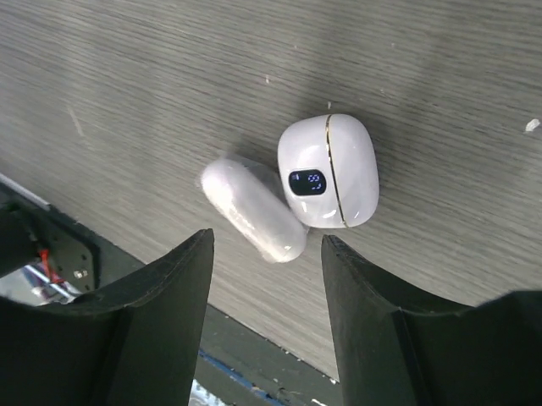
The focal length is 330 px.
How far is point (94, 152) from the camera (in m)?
0.252
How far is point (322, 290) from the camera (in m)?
0.201
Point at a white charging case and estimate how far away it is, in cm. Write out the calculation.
Location: (326, 151)
Edge pixels: (319, 117), (338, 228)
Span in pixels = √((338 − 319)² + (228 − 117)²) = 113 px
Actual span ≈ 5.1 cm
Distance from the camera = focal length × actual span / span in pixels = 330 × 5.1 / 113 = 14.9 cm
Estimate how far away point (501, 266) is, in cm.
14.8
